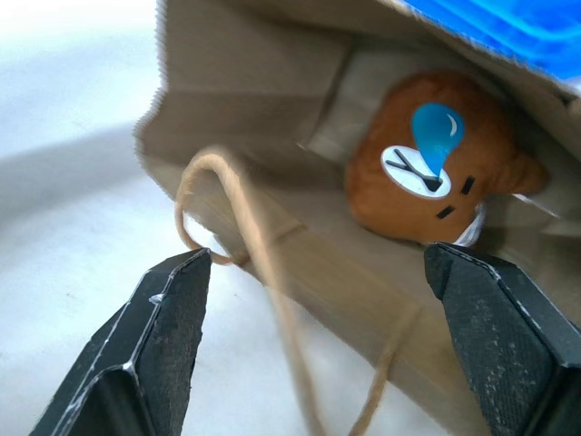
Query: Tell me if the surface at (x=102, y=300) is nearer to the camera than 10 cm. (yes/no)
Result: No
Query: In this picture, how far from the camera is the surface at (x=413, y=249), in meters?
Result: Around 0.180 m
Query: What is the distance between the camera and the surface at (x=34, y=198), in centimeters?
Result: Around 23.4 cm
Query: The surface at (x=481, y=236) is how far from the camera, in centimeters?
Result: Around 19.5 cm
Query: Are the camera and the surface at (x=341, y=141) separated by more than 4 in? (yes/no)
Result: Yes
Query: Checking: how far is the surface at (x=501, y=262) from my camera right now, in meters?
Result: Around 0.077 m
